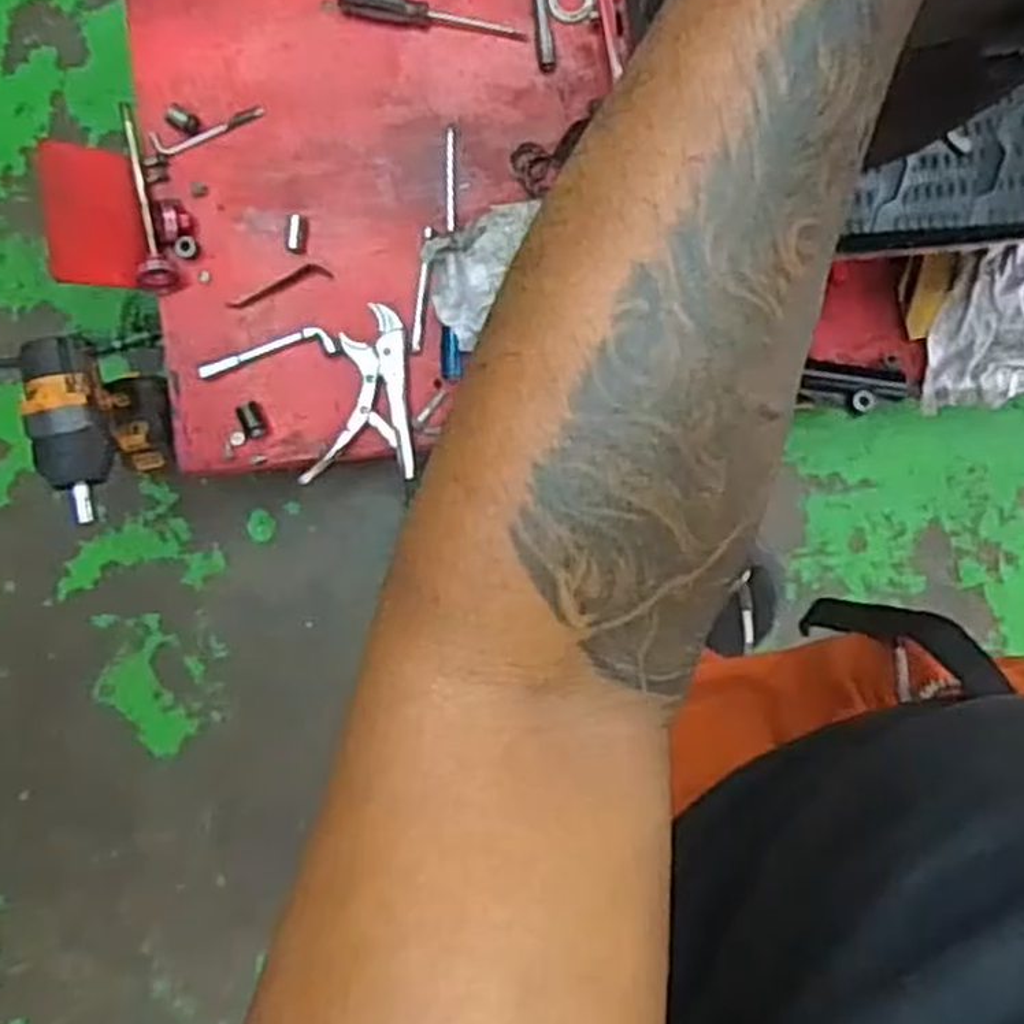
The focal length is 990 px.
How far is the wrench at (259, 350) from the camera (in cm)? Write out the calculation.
Edge pixels: (197, 369), (335, 342)
Physical span across the view ≈ 16.3 cm
Span in pixels = sqrt((335 - 197)^2 + (369 - 342)^2) = 141 px
Distance = focal length * physical span / span in pixels = 990 * 16.3 / 141 = 114.4 cm
